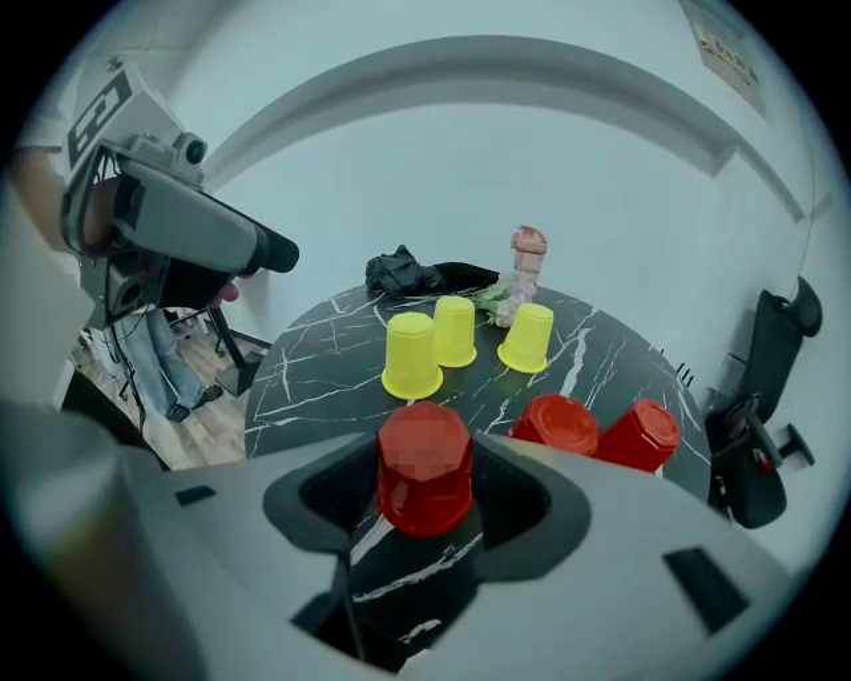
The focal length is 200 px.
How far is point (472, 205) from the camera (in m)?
0.587
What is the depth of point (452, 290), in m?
0.515
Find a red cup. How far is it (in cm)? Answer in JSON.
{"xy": [556, 422], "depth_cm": 10.0}
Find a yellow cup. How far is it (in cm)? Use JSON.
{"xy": [412, 374], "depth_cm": 20.6}
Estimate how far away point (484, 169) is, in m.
0.516
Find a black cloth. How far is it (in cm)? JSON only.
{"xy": [396, 273], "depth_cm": 45.8}
